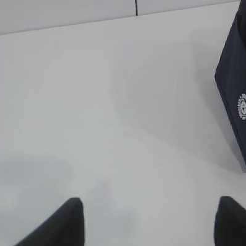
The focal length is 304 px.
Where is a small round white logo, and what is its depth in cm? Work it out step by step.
Position in the image: (245, 106)
Opposite edges: (244, 93), (244, 119)
Size in pixels = 119 − 93 = 26 px
Actual size ≈ 3.4 cm
Distance from the camera = focal length × actual size ÷ size in pixels = 304 × 3.4 ÷ 26 = 39.8 cm
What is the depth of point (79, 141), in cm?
45.9
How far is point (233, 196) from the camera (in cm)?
39.1
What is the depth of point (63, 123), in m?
0.483
